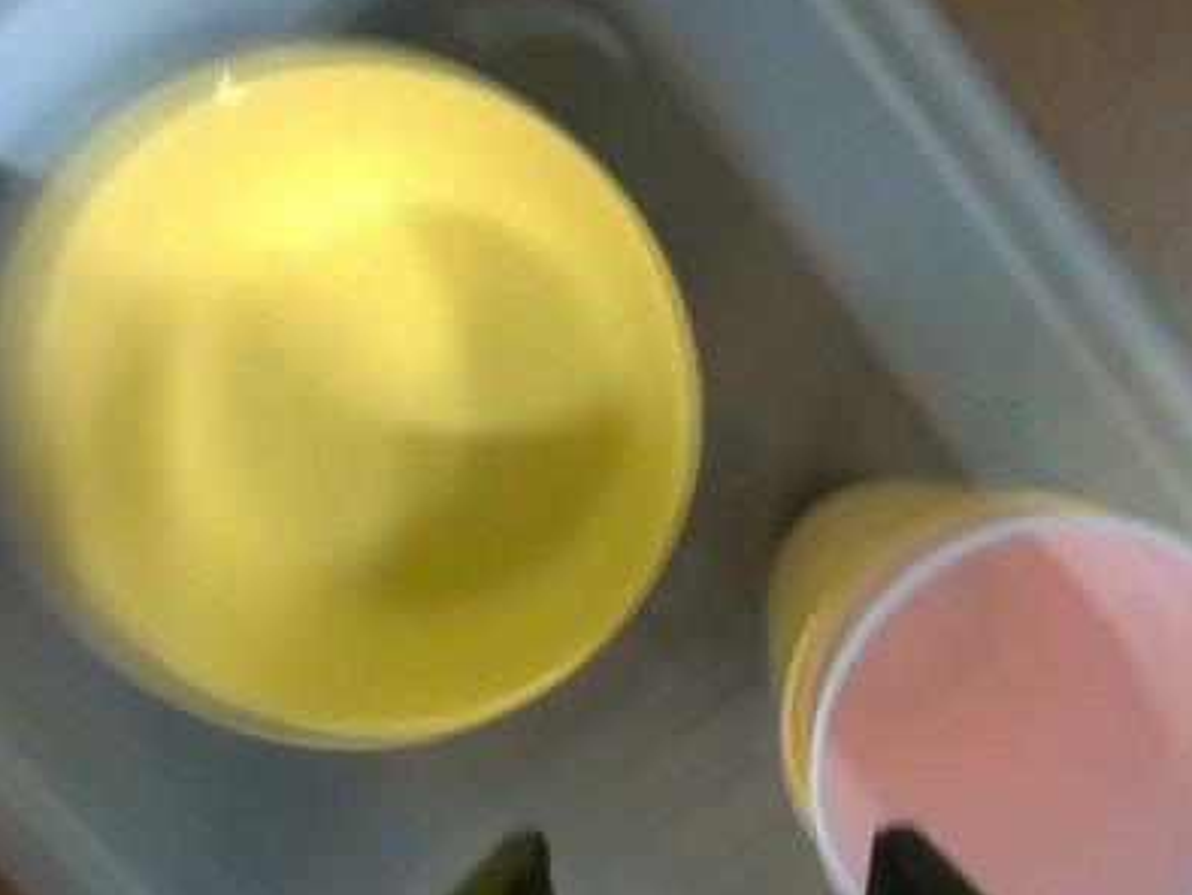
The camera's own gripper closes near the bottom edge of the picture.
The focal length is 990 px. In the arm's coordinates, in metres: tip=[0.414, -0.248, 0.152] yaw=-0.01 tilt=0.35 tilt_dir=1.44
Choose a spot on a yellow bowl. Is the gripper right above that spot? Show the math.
Yellow bowl: pixel (334, 379)
Where the gripper would land: (692, 596)
Gap right in the image: about -0.080 m
Gap up in the image: about 0.053 m
Image right, in the arm's axes = (cos(yaw), sin(yaw)) = (cos(-0.01), sin(-0.01)) = (1.000, -0.010)
Image up, in the arm's axes = (-sin(yaw), cos(yaw)) = (0.010, 1.000)
Move = gap right * image right + gap up * image up = -0.080 * (1.000, -0.010) + 0.053 * (0.010, 1.000) = (-0.079, 0.054) m
Target = tip + move = (0.414, -0.248) + (-0.079, 0.054) = (0.335, -0.194) m
Length of the move = sqrt((-0.079)^2 + 0.054^2) = 0.096 m
Lined up (within 0.02 m)? 0.096 >= 0.02, so no
